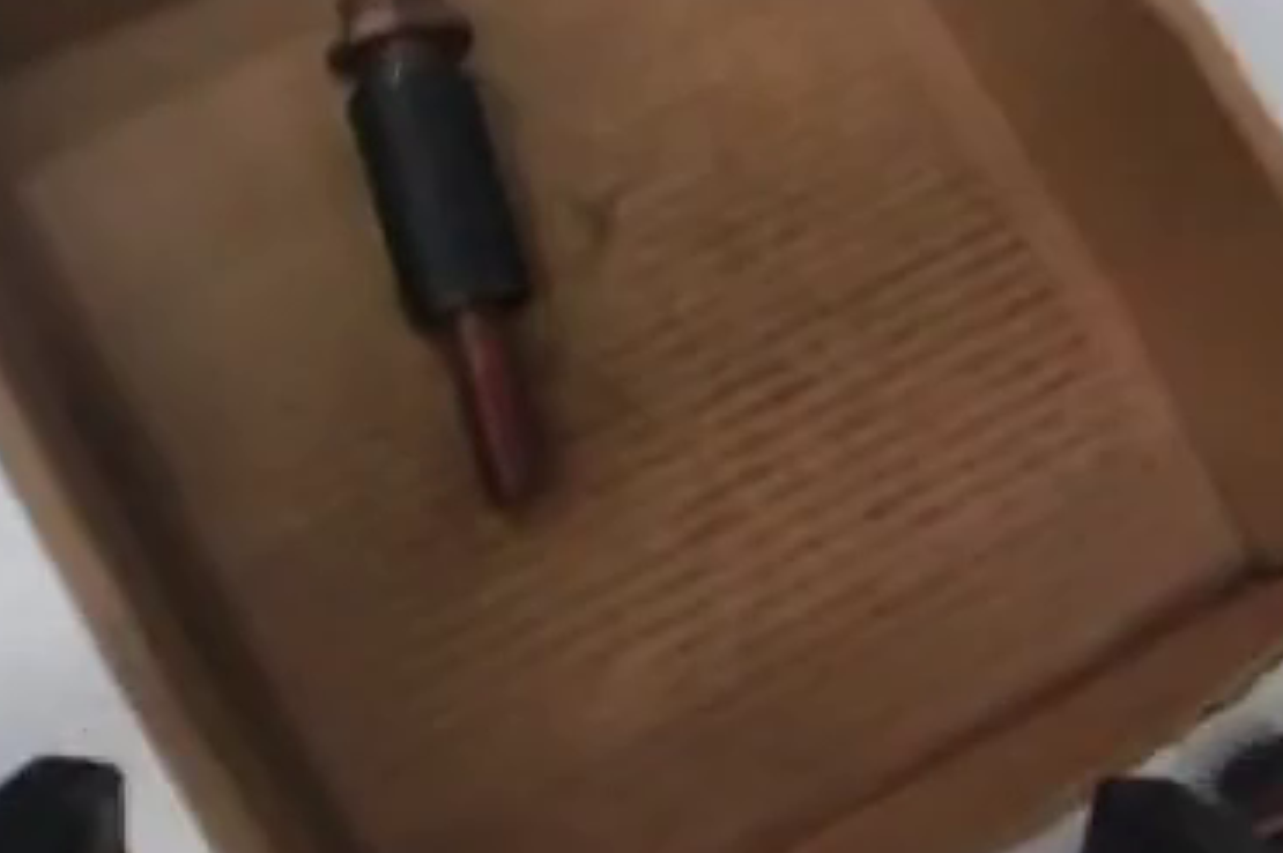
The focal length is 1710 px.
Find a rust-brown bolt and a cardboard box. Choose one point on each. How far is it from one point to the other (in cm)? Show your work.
Rust-brown bolt: pixel (403, 39), depth ≈ 23.3 cm
Cardboard box: pixel (989, 400), depth ≈ 24.6 cm
Offset across the image ≈ 9.6 cm
Depth offset = 24.6 - 23.3 = 1.3 cm
Distance = √(offset across the image² + depth offset²) = √(9.6² + 1.3²) = 9.7 cm
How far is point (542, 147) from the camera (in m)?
0.246
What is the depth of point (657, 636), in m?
0.232
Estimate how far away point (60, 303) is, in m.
0.231
